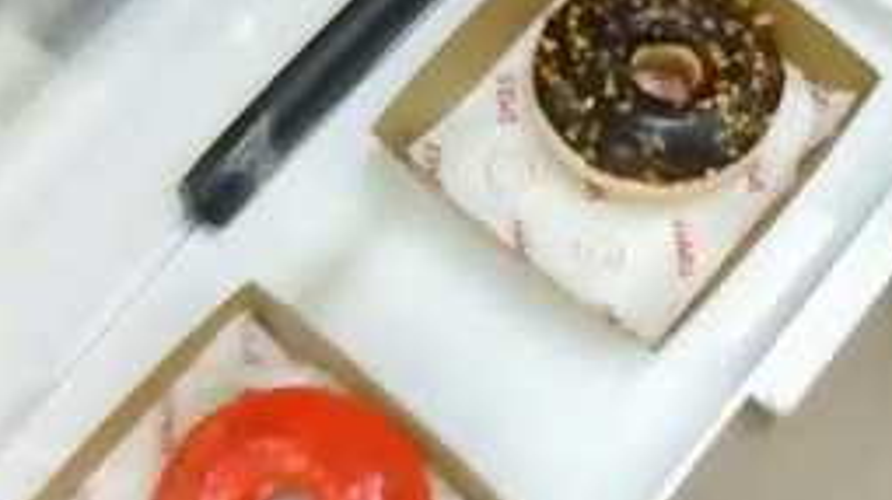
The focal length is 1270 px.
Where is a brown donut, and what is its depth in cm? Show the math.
Position in the image: (659, 22)
Edges: (545, 117), (774, 40)
Size in the image = √((774 − 545)² + (117 − 40)²) = 242 px
Actual size ≈ 9.0 cm
Depth = focal length × actual size ÷ size in the image = 1270 × 9.0 ÷ 242 = 47.2 cm
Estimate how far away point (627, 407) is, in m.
0.45
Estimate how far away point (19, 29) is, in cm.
28.4
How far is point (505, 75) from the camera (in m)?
0.48
